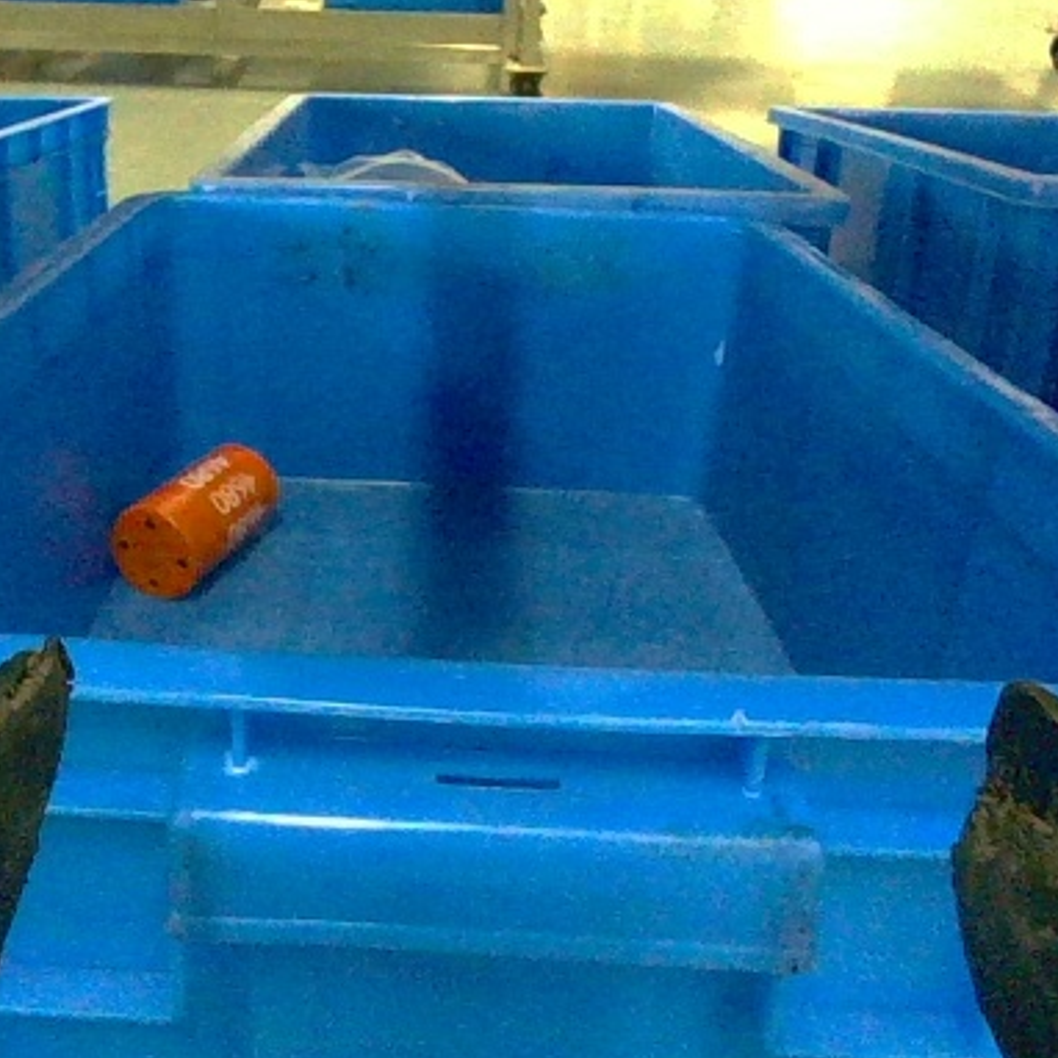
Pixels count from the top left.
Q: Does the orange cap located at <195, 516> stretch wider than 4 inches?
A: No
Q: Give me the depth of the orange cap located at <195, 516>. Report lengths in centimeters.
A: 49.8 centimeters
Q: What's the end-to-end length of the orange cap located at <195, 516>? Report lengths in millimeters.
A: 92 millimeters
